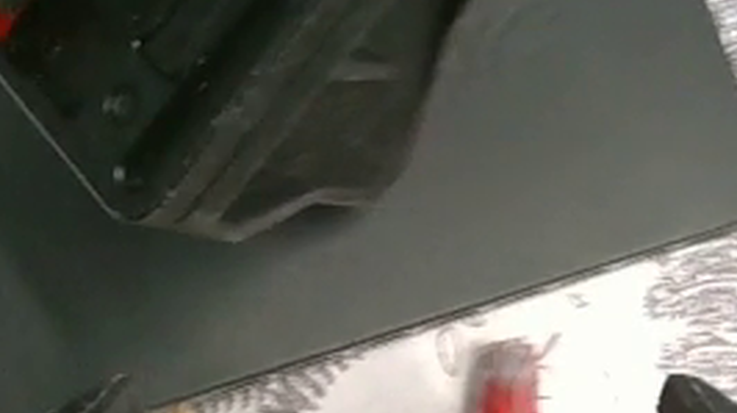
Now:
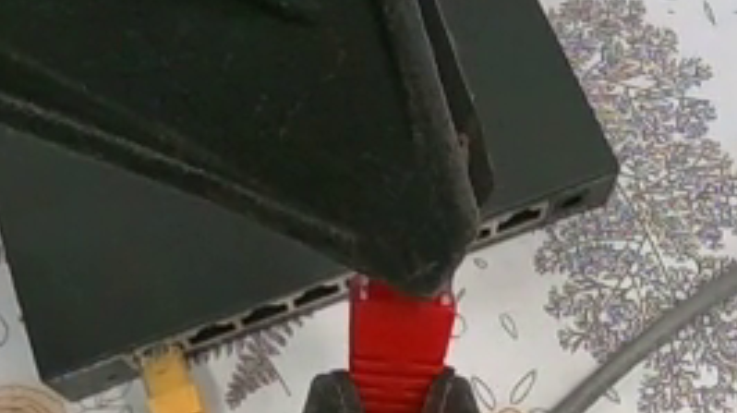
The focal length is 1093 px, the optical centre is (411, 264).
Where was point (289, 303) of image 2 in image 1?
[348, 352]
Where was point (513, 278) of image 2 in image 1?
[618, 323]
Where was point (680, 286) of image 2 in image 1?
out of view
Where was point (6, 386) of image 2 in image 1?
out of view
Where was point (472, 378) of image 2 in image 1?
out of view
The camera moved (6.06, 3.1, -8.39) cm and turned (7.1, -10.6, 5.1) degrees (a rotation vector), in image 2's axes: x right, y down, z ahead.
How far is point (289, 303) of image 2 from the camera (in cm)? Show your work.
Same point in image 1: (348, 352)
Lens distortion: small
With the camera's turn undone = (348, 352) rotated by (-7.1, 10.6, -5.1) degrees = (566, 488)
Disparity in x = 566 - 289 = 277 px
Pixels from centre = 566 - 411 = 155 px
Depth = (focal length * move right - pixels from centre * move ahead) / disparity = (1093 * 6.06 - 155 * (-8.39)) / 277 = (6623.58 - (-1300.45)) / 277 = 7924.03 / 277 = 28.6 cm
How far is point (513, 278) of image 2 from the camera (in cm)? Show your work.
Same point in image 1: (618, 323)
Lens distortion: small
With the camera's turn undone = (618, 323) rotated by (-7.1, 10.6, -5.1) degrees = (853, 438)
Disparity in x = 853 - 513 = 340 px
Pixels from centre = 853 - 411 = 442 px
Depth = (focal length * move right - pixels from centre * move ahead) / disparity = (1093 * 6.06 - 442 * (-8.39)) / 340 = (6623.58 - (-3708.38)) / 340 = 10331.96 / 340 = 30.4 cm
